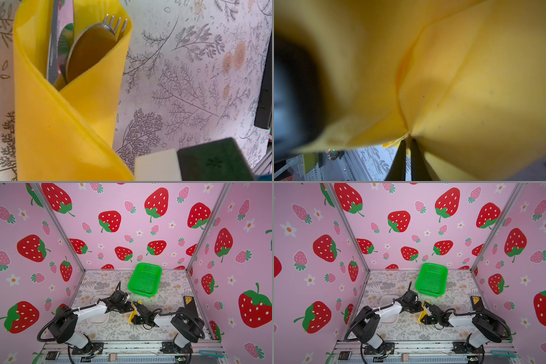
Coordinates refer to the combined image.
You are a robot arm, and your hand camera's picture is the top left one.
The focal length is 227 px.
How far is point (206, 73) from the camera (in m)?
0.272
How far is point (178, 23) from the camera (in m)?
0.215
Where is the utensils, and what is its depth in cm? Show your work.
Pixel: (83, 47)
Edge pixels: (66, 70), (110, 27)
Size in pixels = √((110 − 66)² + (70 − 27)²) = 62 px
Physical size ≈ 4.1 cm
Depth = focal length × physical size ÷ size in pixels = 227 × 4.1 ÷ 62 = 15.0 cm
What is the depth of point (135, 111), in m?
0.199
